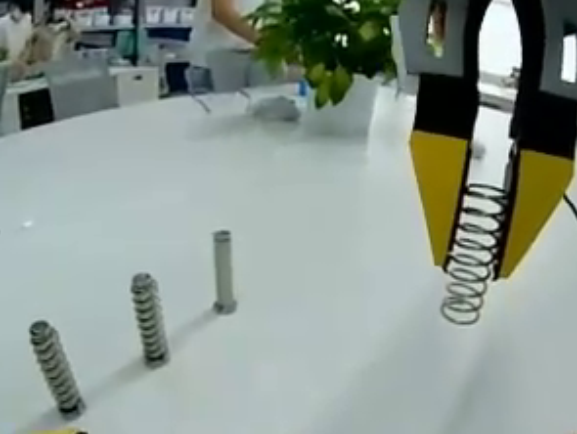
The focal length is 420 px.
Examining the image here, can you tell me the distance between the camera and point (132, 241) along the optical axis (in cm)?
37.4

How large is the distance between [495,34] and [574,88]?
561.4 centimetres

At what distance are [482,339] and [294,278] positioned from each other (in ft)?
0.50

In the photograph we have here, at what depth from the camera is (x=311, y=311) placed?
286mm

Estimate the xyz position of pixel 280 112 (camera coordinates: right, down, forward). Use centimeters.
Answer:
(-2.1, -24.3, 94.4)

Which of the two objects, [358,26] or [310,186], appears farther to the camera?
[358,26]

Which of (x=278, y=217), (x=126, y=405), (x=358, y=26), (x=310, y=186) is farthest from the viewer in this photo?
(x=358, y=26)

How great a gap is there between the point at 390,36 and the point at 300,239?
0.52 metres

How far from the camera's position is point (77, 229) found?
1.286 feet

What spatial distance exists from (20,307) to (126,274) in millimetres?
94

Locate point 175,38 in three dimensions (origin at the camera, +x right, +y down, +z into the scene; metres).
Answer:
(-1.659, -2.559, 5.391)

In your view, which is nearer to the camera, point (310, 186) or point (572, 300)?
point (572, 300)

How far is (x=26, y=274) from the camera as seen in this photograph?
30.9cm

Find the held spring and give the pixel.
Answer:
[472,253]

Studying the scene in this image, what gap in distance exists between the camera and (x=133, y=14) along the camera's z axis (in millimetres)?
3868

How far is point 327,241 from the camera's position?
0.39m

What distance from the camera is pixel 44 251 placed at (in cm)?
34.9

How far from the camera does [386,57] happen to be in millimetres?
737
